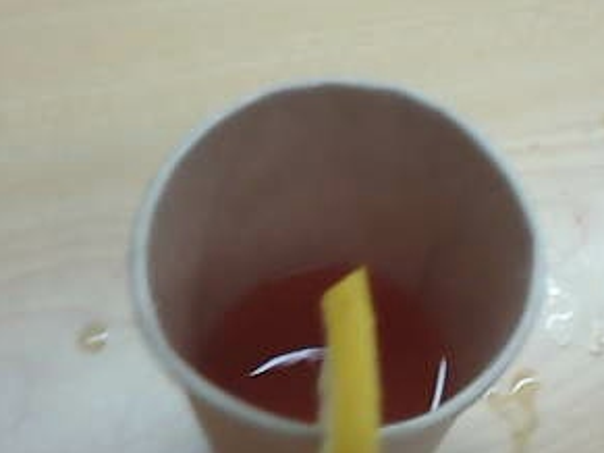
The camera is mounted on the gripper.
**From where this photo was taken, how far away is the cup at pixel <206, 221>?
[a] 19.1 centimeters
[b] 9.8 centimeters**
[a] 19.1 centimeters

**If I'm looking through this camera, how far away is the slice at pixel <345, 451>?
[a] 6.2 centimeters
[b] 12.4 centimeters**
[b] 12.4 centimeters

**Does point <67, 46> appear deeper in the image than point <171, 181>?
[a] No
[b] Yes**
[b] Yes

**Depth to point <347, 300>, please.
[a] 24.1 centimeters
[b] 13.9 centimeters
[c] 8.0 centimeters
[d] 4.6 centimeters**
[b] 13.9 centimeters

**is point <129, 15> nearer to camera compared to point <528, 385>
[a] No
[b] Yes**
[a] No

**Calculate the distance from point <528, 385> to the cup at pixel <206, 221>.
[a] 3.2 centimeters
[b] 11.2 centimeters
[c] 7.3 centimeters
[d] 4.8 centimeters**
[b] 11.2 centimeters

